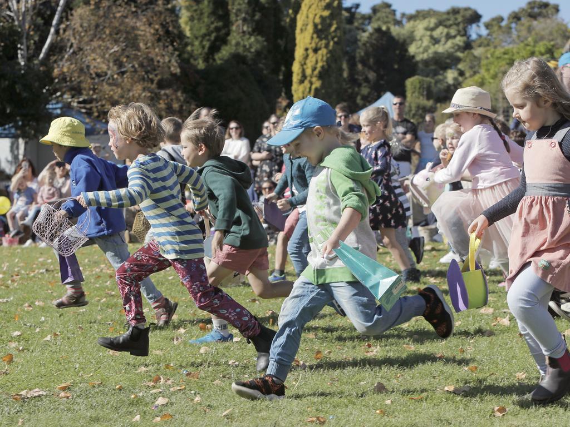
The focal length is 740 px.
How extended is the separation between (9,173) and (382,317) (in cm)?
2121

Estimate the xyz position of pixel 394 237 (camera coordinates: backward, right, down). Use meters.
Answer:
(-8.09, 1.20, 0.27)

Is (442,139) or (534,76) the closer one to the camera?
(534,76)

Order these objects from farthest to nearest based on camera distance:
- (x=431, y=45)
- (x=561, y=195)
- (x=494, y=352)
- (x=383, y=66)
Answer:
(x=431, y=45), (x=383, y=66), (x=494, y=352), (x=561, y=195)

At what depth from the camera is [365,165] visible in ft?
14.2

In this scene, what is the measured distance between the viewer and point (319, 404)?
4.26 meters

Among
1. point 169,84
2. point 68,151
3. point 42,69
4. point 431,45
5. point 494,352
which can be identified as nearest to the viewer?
point 494,352

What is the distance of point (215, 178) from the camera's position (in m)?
5.38

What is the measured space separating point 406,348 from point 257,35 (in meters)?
29.1

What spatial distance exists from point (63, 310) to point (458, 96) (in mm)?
4331

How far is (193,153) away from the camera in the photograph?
5586 millimetres

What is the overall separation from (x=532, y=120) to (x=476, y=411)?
5.34 ft

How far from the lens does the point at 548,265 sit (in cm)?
383

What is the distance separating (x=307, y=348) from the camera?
560 centimetres

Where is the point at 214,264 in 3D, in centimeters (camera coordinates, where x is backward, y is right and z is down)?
(-573, -55, 40)

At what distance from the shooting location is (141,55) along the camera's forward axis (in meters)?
22.0

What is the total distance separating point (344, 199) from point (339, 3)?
34.7m

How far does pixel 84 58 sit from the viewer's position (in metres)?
21.3

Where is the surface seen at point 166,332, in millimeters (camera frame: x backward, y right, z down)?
(-6301, -1018, 1018)

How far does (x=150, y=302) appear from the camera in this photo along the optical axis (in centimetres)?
653

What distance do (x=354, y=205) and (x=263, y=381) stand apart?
1.16 meters

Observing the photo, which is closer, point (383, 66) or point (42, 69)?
point (42, 69)

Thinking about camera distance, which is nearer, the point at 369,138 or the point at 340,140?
the point at 340,140
